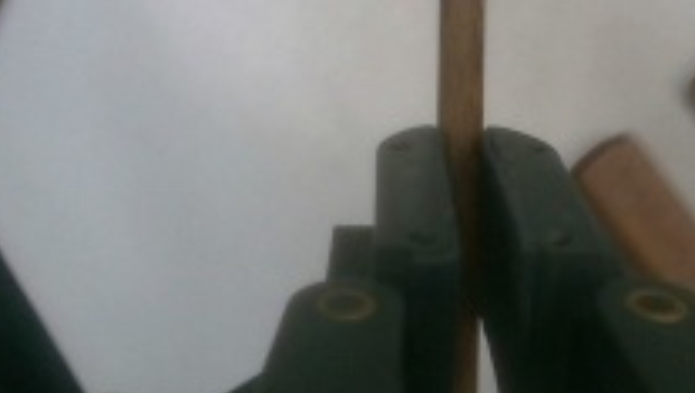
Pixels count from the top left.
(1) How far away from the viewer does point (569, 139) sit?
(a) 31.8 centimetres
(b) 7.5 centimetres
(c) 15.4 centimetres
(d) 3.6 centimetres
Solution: c
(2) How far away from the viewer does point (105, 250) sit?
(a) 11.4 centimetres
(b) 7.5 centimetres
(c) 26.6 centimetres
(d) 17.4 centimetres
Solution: d
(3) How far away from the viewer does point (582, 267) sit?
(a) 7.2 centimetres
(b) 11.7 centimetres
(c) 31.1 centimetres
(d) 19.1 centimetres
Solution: a
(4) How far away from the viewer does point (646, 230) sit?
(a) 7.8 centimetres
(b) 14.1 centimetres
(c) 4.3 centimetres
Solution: b
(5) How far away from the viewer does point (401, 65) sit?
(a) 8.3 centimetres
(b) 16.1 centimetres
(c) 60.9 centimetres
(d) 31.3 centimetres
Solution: b
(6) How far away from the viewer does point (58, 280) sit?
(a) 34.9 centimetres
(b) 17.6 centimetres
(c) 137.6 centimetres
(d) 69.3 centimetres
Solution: b
